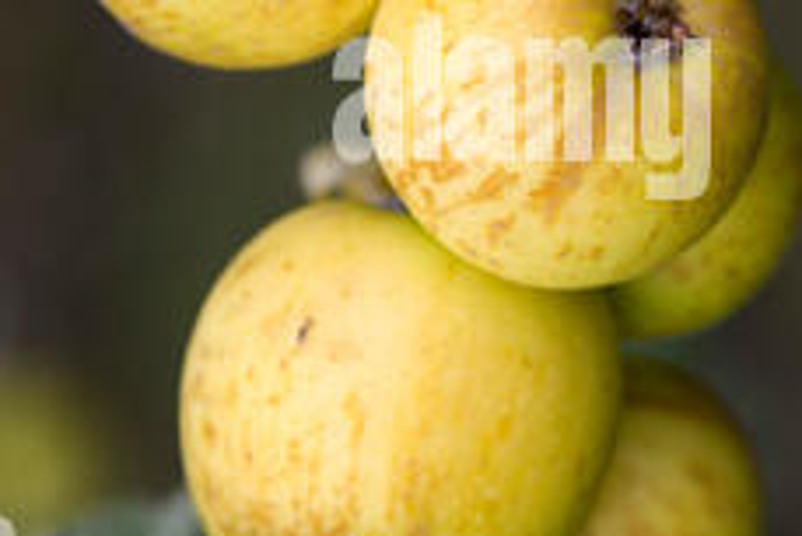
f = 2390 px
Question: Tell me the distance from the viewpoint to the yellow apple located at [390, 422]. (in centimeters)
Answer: Depth: 34.7 cm.

